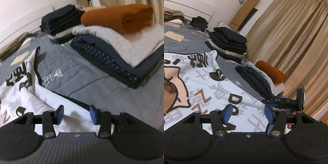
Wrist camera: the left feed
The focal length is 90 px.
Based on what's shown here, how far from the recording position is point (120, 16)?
5.83 inches

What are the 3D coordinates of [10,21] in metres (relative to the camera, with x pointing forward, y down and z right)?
(1.020, -1.099, -1.237)

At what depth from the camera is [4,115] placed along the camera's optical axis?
8.94 inches

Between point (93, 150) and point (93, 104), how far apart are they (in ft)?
0.478

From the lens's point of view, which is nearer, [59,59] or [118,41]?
[118,41]

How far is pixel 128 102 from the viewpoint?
0.550 feet

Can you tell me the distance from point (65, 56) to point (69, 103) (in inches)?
10.19

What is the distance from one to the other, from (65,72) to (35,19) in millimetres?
1629

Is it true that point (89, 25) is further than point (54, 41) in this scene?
No

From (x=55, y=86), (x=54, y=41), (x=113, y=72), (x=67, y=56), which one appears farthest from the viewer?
(x=54, y=41)

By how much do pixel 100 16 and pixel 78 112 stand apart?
0.762 feet

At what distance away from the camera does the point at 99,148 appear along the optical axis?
0.144ft

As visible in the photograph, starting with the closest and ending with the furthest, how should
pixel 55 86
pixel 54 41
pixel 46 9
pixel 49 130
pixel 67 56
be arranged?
pixel 49 130 → pixel 55 86 → pixel 67 56 → pixel 54 41 → pixel 46 9

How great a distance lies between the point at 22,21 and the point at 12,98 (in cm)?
160.8

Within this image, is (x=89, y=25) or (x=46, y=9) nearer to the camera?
(x=89, y=25)

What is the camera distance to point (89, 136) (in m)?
0.055

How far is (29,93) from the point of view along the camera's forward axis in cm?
21.9

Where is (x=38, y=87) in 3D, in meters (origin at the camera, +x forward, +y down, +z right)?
(0.265, 0.016, -0.133)

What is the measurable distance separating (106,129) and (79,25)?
361 mm

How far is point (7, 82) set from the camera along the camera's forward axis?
341 millimetres

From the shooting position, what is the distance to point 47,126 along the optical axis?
6.3cm

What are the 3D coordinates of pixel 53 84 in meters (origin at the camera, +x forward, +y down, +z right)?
(0.272, 0.007, -0.084)

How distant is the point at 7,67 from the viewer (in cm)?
69.7
